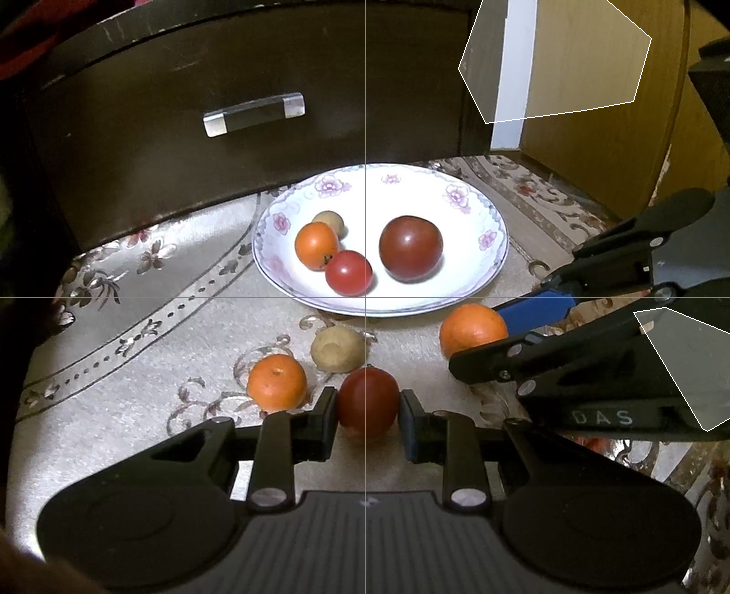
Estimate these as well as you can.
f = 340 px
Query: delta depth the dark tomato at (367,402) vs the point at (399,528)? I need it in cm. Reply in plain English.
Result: About 8.5 centimeters further away.
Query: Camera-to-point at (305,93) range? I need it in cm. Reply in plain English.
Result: 25.6 centimeters from the camera.
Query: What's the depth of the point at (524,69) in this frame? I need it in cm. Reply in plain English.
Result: Looks like 64.4 centimeters.
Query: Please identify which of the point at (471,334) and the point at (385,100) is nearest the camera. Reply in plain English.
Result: Going with the point at (471,334).
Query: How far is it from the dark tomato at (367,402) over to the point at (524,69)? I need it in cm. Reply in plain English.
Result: Best guess: 94.6 centimeters.
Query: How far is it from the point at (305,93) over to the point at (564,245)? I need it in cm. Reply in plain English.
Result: Around 26.8 centimeters, point to point.
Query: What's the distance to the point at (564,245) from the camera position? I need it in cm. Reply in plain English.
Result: The camera is 25.7 centimeters from the point at (564,245).
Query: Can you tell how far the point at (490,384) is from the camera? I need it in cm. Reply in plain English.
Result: Approximately 17.9 centimeters.
